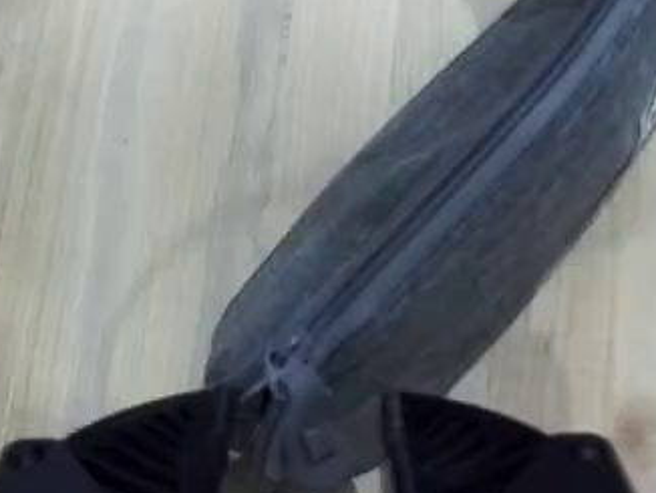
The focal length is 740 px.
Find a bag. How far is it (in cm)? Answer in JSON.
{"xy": [445, 220], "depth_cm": 19.7}
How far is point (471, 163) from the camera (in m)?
0.199
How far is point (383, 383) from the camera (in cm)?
22.5
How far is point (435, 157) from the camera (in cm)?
20.8
